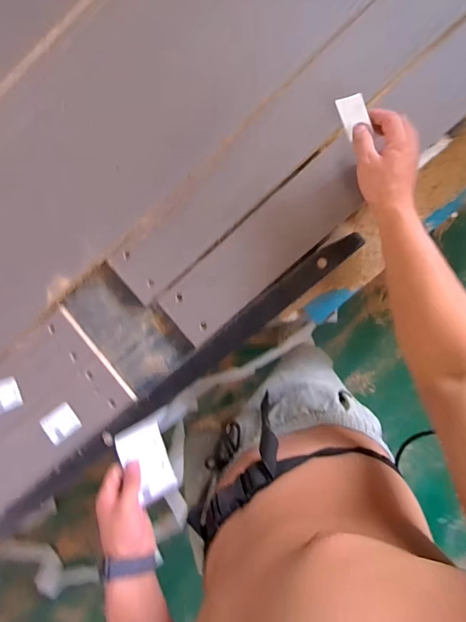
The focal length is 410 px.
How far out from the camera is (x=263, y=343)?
1.486m

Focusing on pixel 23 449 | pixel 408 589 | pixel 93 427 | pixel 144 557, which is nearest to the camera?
pixel 408 589

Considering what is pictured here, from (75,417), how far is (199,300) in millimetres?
291

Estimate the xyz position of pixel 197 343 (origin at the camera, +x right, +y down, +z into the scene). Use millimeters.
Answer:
(-57, 53, 661)

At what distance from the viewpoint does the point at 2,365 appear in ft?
2.257

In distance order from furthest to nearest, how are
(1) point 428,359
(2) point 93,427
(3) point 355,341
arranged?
(3) point 355,341
(2) point 93,427
(1) point 428,359

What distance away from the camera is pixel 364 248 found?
27.75 inches

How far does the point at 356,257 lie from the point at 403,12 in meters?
0.401

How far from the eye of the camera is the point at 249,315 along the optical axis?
2.087 ft

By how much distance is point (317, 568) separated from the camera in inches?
11.11

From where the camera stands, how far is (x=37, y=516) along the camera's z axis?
59.63 inches

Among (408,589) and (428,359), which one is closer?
(408,589)

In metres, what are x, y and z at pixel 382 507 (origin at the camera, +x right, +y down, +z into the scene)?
(0.149, 0.196, 0.407)

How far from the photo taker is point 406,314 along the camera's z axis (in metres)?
0.463

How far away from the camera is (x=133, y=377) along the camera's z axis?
2.289 feet

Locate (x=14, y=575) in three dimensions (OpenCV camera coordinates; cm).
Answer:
(-85.2, 103.0, 159.3)

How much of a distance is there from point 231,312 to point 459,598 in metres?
0.480

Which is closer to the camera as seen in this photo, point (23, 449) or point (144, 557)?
point (144, 557)

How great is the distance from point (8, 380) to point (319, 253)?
0.555 meters

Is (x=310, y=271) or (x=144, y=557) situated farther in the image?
(x=310, y=271)

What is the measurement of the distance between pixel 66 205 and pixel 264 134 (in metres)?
0.605

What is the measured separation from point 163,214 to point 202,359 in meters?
0.238

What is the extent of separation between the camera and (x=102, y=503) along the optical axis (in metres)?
0.527
